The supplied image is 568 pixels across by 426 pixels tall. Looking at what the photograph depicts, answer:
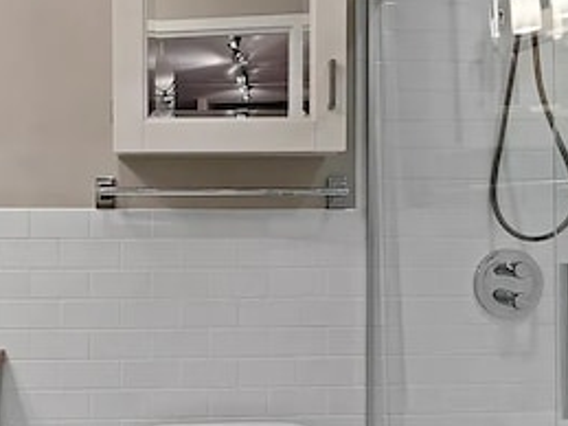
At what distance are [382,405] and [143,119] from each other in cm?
93

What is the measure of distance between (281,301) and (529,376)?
30.8 inches

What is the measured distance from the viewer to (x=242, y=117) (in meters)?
1.95

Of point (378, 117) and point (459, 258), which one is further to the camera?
point (378, 117)

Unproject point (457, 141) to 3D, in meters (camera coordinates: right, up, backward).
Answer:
(0.35, 0.15, -1.76)

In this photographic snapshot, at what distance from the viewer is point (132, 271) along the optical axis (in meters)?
2.11

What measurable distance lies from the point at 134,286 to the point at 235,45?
0.66m

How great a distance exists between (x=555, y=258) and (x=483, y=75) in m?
0.40

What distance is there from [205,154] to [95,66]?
1.23 ft

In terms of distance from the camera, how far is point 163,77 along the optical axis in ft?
6.33

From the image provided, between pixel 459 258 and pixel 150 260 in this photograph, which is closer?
pixel 459 258

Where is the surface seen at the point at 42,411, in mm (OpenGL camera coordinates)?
(-613, -505, -2064)

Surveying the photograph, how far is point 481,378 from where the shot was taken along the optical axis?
67.4 inches

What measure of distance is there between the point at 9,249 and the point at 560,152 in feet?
4.33

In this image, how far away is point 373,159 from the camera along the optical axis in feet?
7.28

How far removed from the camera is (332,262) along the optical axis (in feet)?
7.21

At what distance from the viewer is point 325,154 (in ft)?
6.95

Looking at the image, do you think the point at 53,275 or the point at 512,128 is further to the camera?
the point at 53,275

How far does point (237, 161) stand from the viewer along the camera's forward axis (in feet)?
7.04

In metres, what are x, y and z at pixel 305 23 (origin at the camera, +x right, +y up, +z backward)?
(0.05, 0.44, -1.96)

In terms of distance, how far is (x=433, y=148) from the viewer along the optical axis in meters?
1.89
